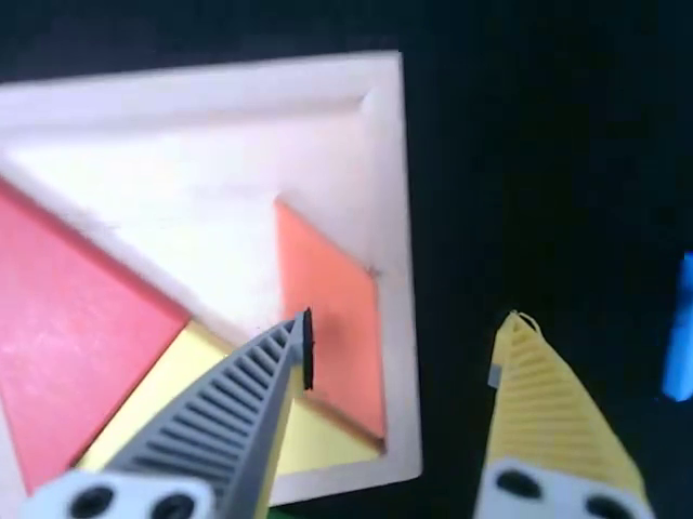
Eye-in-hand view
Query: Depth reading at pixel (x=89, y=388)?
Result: 134 mm
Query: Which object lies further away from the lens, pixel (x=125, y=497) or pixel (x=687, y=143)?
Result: Pixel (x=687, y=143)
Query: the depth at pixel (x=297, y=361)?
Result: 114 mm
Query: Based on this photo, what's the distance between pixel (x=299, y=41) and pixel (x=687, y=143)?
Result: 117 mm
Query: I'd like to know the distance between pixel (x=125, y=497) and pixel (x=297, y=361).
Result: 50 mm
